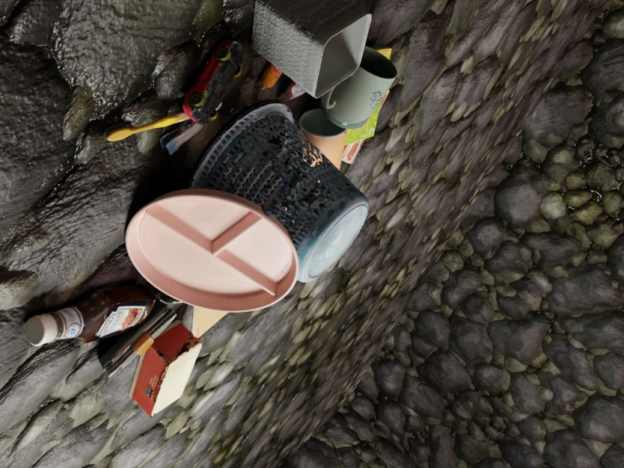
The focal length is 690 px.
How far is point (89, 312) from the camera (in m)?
0.887
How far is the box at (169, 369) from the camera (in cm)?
120.0
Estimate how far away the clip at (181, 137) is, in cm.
83.3
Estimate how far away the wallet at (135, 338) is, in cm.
102.7
